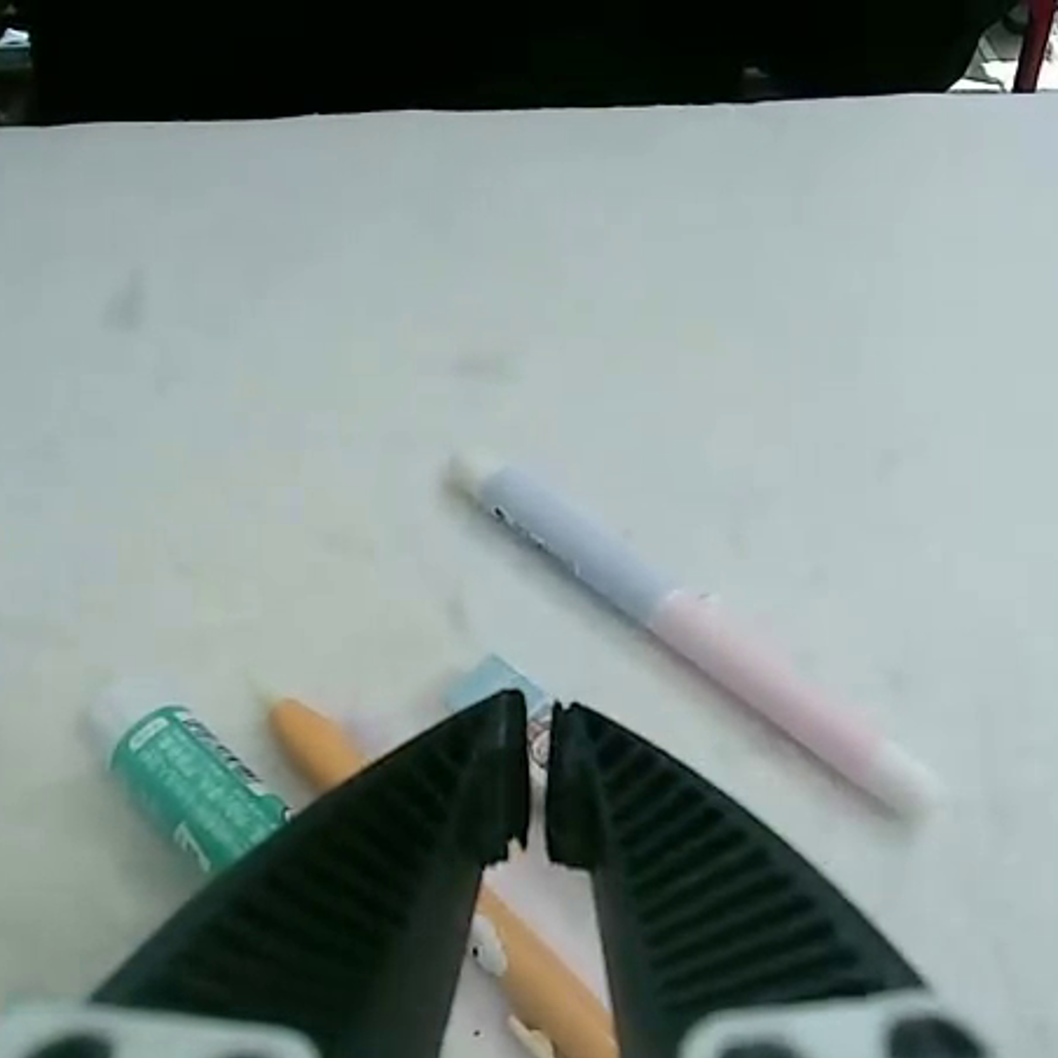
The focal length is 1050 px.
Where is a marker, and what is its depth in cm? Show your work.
Pixel: (574, 539)
Edge pixels: (462, 457), (930, 804)
Apparent size = sqrt((930 - 462)^2 + (804 - 457)^2) = 583 px
Actual size: about 13.7 cm
Depth = focal length * actual size / apparent size = 1050 * 13.7 / 583 = 24.7 cm
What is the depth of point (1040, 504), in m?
0.26
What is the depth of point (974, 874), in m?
0.21
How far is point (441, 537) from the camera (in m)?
0.26
